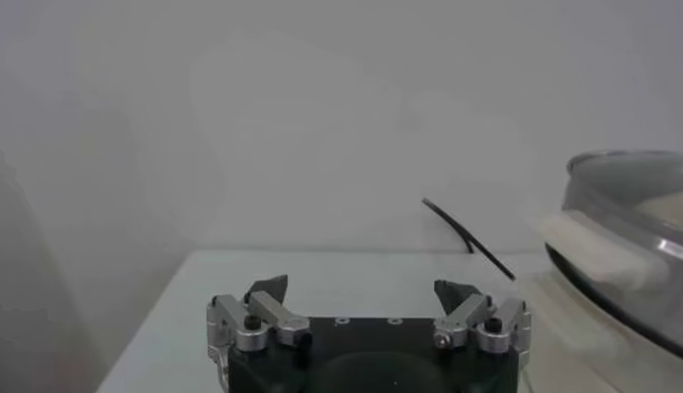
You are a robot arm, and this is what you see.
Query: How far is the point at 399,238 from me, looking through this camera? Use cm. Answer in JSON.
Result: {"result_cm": 58.8}
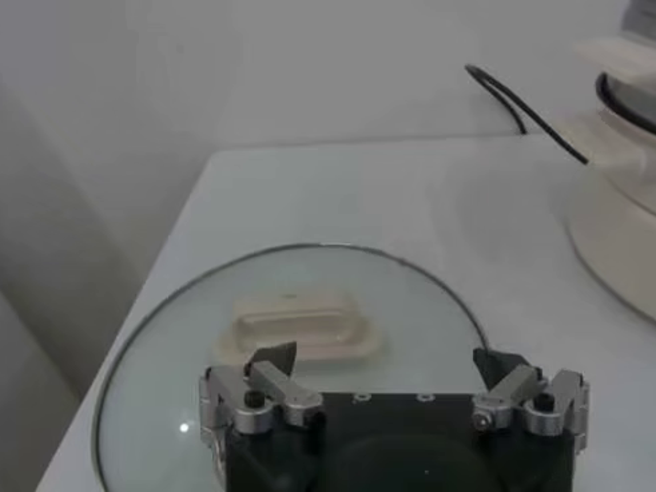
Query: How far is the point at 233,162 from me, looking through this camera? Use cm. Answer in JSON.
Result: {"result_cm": 61.4}
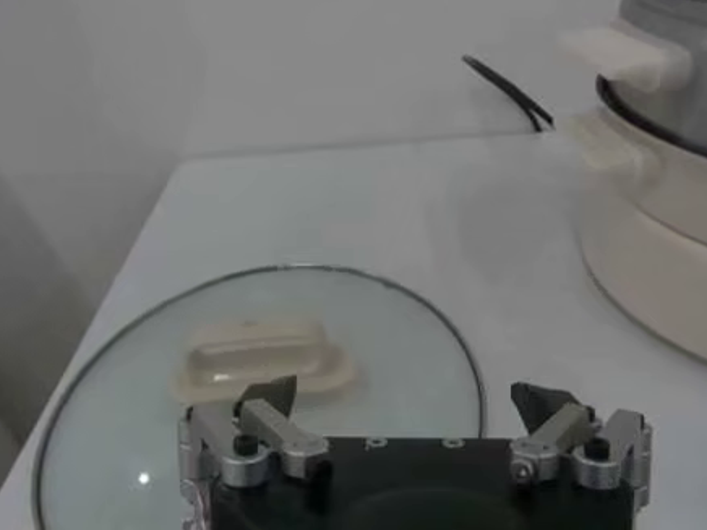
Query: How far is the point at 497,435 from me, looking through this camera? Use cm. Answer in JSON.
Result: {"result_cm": 33.4}
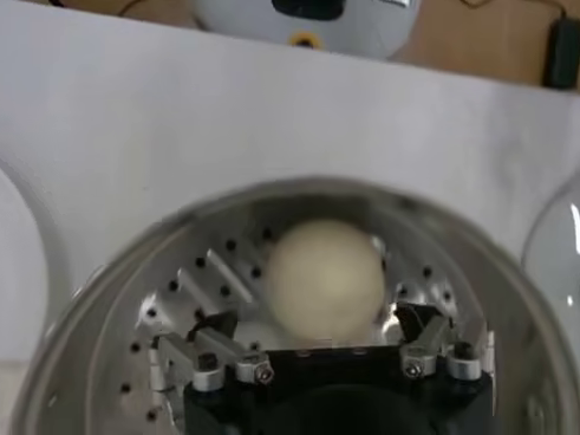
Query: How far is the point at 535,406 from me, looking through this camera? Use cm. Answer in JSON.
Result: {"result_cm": 23.9}
